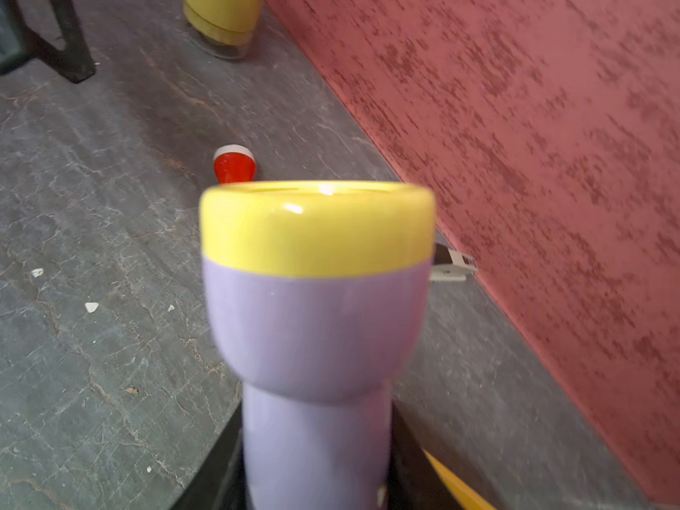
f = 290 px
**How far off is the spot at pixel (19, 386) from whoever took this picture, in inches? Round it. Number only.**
7

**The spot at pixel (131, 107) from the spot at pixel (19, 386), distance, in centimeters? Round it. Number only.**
28

